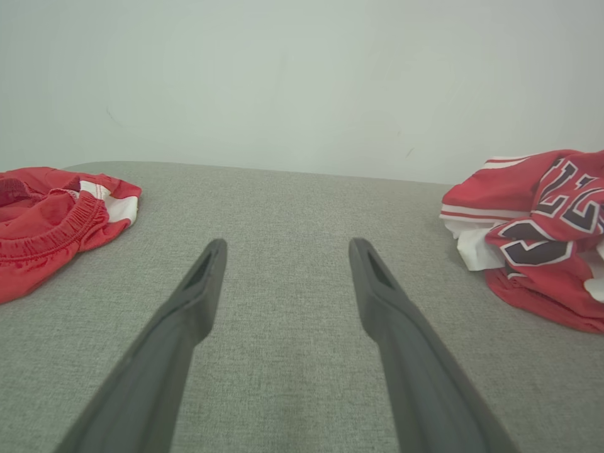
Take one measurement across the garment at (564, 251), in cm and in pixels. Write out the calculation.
Actual size ≈ 14.2 cm
Edge pixels: (560, 150), (568, 325)
Size in the image = sqrt((568 - 560)^2 + (325 - 150)^2) = 175 px
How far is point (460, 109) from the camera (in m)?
0.576
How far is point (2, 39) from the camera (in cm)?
49.8
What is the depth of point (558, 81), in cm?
54.7
